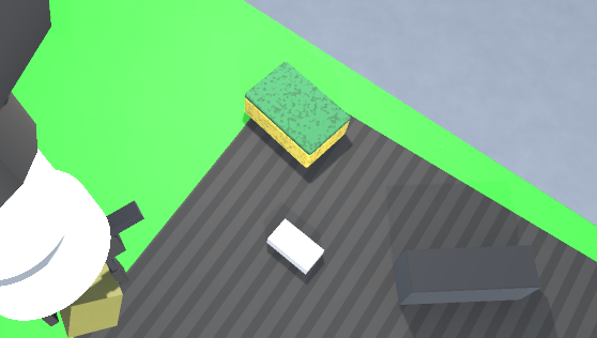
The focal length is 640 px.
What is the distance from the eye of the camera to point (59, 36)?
71.6 centimetres

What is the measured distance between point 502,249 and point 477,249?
2.3 centimetres

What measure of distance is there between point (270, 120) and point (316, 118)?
0.156 ft

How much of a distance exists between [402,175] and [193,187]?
22.1 cm

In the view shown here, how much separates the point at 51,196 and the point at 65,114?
0.388 meters

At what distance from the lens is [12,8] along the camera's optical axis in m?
0.245

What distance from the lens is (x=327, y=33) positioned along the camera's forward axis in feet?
5.134

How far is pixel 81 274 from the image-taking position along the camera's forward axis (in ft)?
1.114

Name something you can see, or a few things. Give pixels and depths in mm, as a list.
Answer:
- block (465,274): 594 mm
- sponge (295,113): 661 mm

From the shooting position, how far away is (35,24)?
0.264m

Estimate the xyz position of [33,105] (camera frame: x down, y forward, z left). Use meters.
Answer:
(-0.070, 0.676, 0.290)

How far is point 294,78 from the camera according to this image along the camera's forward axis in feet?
2.229

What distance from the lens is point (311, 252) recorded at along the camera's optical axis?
24.55 inches

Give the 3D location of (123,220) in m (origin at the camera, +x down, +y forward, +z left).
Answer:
(0.031, 0.377, 0.105)

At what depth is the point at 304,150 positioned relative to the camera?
0.648 meters
